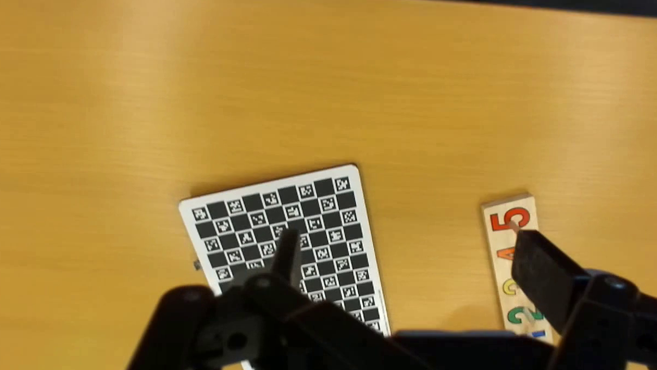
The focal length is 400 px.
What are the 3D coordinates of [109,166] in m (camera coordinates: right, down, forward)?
(-0.239, -0.020, 0.439)

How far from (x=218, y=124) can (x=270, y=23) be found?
0.114 metres

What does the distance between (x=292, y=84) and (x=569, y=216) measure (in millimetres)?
332

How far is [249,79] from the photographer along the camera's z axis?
15.49 inches

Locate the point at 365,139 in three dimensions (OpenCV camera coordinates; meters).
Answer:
(0.038, -0.048, 0.414)

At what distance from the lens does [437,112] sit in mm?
398

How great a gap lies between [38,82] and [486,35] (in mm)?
438

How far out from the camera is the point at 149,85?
1.315 feet

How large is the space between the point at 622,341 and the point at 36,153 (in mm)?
523

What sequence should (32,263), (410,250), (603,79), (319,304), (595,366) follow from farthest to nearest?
(32,263)
(410,250)
(603,79)
(319,304)
(595,366)

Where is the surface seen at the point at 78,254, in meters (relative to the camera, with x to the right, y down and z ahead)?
(-0.306, 0.085, 0.491)

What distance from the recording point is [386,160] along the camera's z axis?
423 millimetres

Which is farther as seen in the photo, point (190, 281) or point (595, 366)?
point (190, 281)

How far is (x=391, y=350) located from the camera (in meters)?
0.080

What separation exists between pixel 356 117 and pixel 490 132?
13.7 cm

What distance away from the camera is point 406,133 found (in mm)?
409

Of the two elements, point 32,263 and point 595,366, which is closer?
point 595,366

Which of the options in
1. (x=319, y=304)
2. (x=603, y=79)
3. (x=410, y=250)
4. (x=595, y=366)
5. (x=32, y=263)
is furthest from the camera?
(x=32, y=263)

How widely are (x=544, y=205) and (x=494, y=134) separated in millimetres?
105

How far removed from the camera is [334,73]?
0.387 m

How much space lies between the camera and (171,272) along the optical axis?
0.497 metres

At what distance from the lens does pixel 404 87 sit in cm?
38.9

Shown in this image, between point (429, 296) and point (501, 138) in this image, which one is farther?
point (429, 296)
